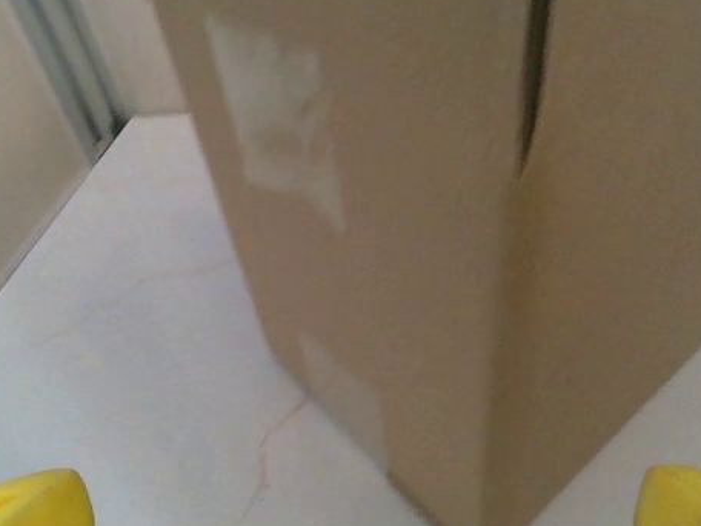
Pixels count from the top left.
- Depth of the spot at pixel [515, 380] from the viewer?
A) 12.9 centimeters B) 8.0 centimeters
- A) 12.9 centimeters
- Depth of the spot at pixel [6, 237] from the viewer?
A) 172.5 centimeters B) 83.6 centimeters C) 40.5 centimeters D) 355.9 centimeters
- C) 40.5 centimeters
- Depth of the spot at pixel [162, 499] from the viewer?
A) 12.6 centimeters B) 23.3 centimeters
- B) 23.3 centimeters
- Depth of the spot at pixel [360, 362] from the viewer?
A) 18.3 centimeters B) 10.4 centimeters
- A) 18.3 centimeters
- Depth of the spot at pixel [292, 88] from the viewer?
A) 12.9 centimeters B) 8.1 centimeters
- A) 12.9 centimeters
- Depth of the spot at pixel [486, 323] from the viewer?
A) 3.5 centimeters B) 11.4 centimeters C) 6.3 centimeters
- B) 11.4 centimeters
